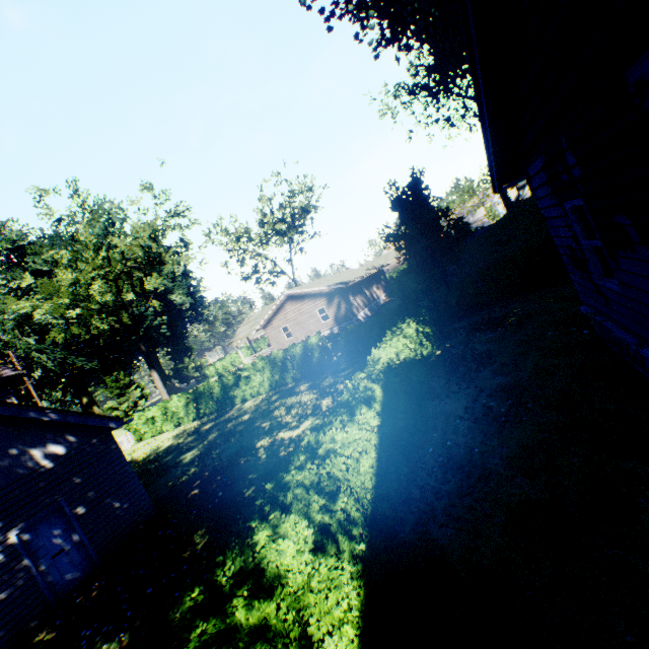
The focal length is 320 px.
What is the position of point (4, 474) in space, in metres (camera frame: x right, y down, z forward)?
(-8.50, 3.98, 8.62)

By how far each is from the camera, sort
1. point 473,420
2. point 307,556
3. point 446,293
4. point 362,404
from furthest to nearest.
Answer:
1. point 446,293
2. point 473,420
3. point 362,404
4. point 307,556

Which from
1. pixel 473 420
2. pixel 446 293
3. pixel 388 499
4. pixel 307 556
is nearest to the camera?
pixel 307 556

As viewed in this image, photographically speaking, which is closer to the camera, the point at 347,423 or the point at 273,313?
the point at 347,423

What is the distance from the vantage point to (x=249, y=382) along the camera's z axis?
22938 millimetres

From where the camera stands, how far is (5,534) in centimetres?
823

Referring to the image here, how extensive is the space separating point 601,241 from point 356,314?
2924 centimetres

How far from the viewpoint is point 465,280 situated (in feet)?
52.4

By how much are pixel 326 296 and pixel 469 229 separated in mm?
16714

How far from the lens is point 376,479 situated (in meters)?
5.33

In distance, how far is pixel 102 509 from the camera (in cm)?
1005

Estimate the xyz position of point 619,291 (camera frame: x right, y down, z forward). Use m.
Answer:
(4.57, -0.51, 5.03)

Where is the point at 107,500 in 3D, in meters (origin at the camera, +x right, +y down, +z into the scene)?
(-6.83, 5.55, 10.24)

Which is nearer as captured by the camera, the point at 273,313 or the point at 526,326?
the point at 526,326

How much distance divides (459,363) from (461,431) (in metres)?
3.98

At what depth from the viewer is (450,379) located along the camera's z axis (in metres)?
10.0

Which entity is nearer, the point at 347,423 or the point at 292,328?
the point at 347,423

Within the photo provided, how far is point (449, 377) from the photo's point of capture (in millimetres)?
10094

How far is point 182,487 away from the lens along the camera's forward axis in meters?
12.6

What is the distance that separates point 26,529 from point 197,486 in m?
4.64

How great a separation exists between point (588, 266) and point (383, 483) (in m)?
5.42

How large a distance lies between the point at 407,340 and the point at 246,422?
10947 millimetres

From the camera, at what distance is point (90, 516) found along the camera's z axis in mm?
9742
